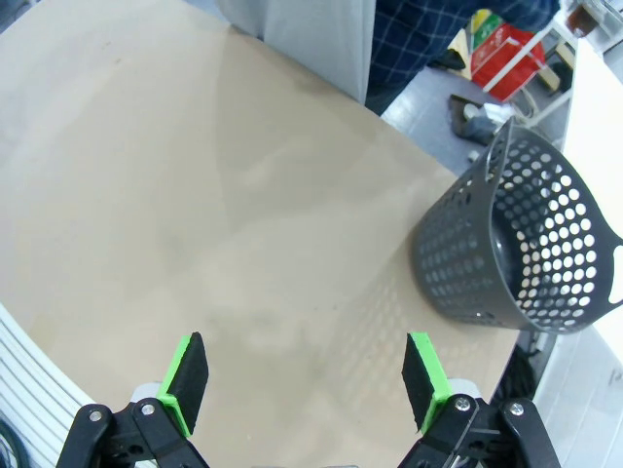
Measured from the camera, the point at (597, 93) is 83.5 cm away.
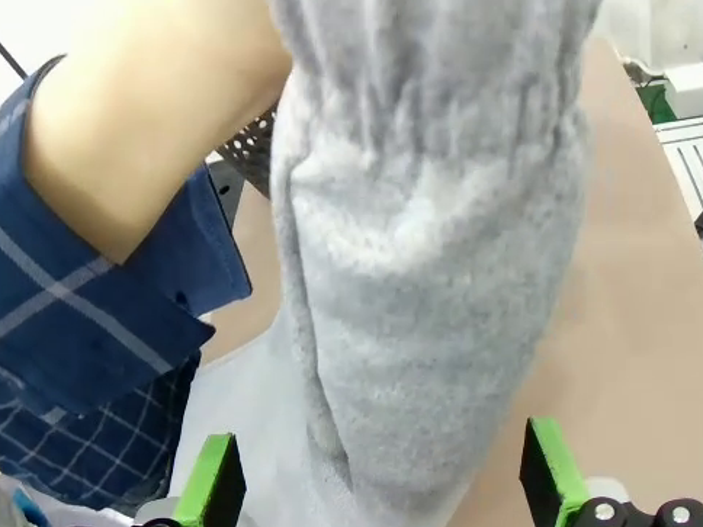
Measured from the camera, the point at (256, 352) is 57.9 cm away.
